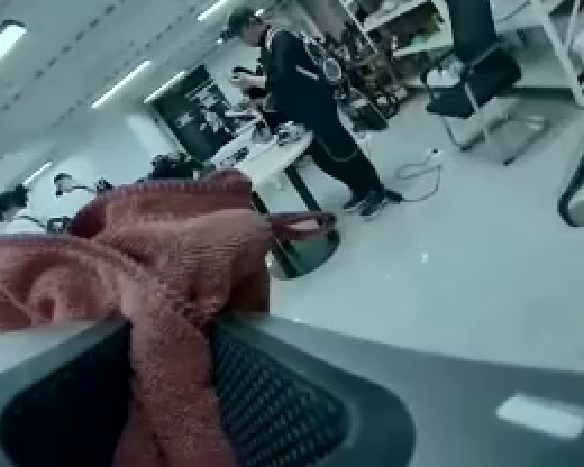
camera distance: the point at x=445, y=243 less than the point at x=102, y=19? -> yes
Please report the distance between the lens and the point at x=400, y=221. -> 222 cm
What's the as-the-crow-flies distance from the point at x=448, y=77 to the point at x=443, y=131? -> 80 cm
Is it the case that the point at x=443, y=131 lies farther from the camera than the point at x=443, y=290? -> yes
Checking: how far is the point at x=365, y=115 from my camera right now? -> 229 cm
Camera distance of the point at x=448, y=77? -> 322 cm
